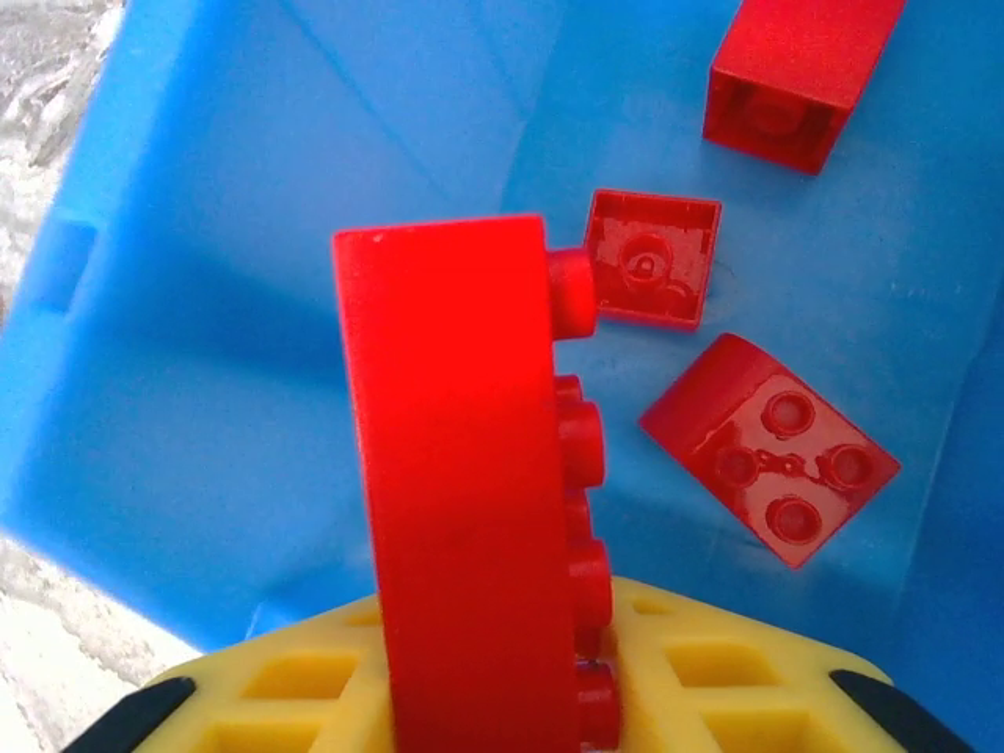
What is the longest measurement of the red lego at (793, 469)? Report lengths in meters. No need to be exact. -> 0.05
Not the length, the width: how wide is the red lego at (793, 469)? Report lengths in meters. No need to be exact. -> 0.03
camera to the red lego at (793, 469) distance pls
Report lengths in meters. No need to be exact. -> 0.13
